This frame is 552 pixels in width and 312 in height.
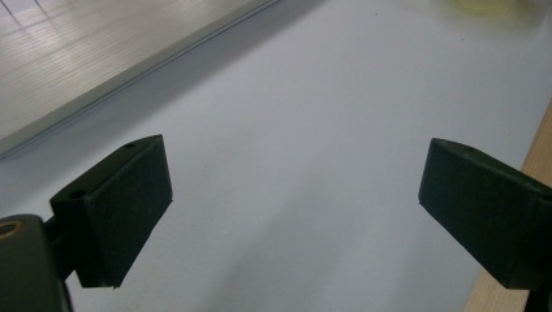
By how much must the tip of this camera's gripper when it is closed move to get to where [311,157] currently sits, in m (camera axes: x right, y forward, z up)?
(0.014, 0.079, 0.005)

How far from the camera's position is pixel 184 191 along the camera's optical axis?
17.3 cm

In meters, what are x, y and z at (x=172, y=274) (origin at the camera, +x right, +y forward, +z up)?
(-0.052, 0.144, -0.062)

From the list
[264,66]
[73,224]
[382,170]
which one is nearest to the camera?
[73,224]

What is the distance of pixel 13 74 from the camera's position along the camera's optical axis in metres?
0.21

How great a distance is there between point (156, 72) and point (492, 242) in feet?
0.81

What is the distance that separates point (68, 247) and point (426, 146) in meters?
0.21

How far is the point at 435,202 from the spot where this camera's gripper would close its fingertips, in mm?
47

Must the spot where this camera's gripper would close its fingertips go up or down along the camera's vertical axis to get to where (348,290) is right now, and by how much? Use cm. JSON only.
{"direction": "down", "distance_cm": 6.2}

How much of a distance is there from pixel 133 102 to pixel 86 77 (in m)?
0.04

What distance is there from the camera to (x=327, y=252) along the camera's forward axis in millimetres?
153

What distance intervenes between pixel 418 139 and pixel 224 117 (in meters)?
0.14

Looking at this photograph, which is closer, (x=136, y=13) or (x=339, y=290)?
(x=339, y=290)

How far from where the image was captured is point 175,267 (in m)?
0.15

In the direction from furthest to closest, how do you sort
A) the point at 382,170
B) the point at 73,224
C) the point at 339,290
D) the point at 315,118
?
the point at 315,118
the point at 382,170
the point at 339,290
the point at 73,224

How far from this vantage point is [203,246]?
0.504ft

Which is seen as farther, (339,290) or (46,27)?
(46,27)

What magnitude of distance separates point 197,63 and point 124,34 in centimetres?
6.9

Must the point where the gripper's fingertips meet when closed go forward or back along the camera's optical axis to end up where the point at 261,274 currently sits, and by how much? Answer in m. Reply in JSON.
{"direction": "forward", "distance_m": 0.033}

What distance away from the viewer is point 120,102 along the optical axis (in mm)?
218

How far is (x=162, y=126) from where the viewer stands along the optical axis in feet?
0.67

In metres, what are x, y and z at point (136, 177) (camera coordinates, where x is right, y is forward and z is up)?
(-0.039, 0.079, -0.006)

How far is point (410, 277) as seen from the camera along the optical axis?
0.15 metres

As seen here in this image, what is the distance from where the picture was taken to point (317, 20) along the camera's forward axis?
29.3 cm

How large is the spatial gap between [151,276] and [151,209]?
7.7 cm

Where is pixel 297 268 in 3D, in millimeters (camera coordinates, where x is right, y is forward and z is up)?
(12, 148, -60)

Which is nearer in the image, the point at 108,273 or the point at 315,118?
the point at 108,273
